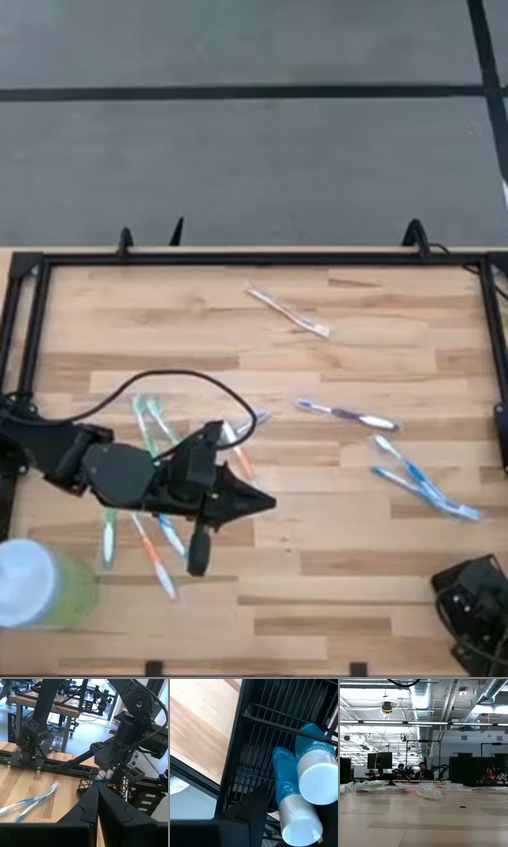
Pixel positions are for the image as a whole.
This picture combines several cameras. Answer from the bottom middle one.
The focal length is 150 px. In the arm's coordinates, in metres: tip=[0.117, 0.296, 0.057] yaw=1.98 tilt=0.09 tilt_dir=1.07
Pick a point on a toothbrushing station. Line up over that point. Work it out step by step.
Toothbrushing station: at (265, 739)
Spot straight below the gripper: (290, 789)
Error right in the picture ≈ -0.018 m
Error up in the picture ≈ 0.019 m
Picture right, in the arm's axes = (cos(yaw), sin(yaw)) = (cos(1.98), sin(1.98)) = (-0.398, 0.917)
Picture up, in the arm's axes = (-sin(yaw), cos(yaw)) = (-0.917, -0.398)
Move = error right · picture right + error up · picture up = -0.018 · (-0.398, 0.917) + 0.019 · (-0.917, -0.398) = (-0.010, -0.024) m
New position = tip + move = (0.117, 0.296) + (-0.010, -0.024) = (0.107, 0.272) m
Length of the move = √((-0.010)² + (-0.024)²) = 0.026 m
Already lined up (within 0.02 m)? 0.026 ≥ 0.02, so no
